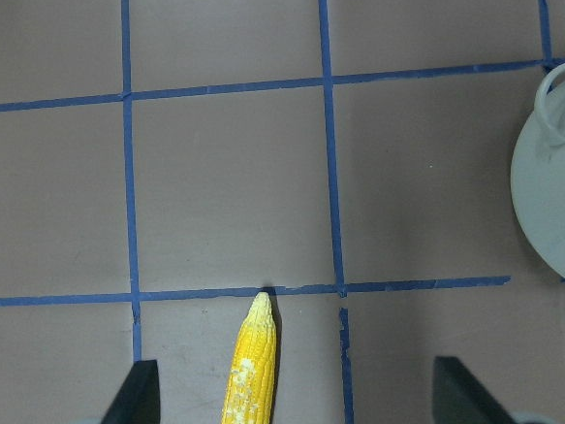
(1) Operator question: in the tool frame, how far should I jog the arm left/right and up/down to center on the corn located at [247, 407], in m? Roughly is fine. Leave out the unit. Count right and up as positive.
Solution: (-0.02, -0.18)
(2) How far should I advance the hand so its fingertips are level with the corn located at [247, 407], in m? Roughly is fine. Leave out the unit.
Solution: 0.29
